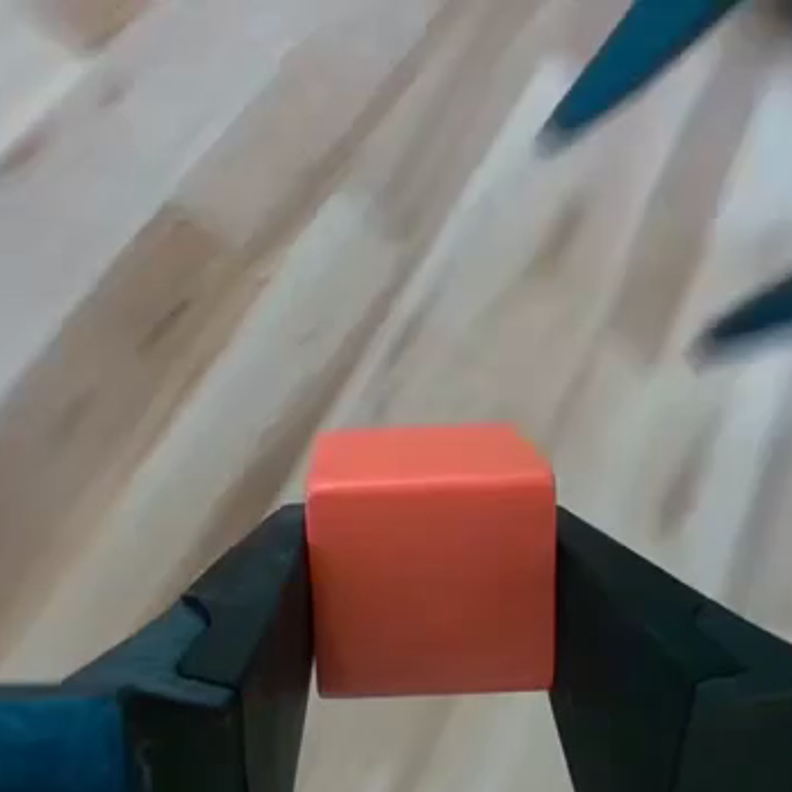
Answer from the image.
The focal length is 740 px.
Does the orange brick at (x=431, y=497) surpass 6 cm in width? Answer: No
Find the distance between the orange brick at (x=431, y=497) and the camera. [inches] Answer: About 3.5 in from the camera.
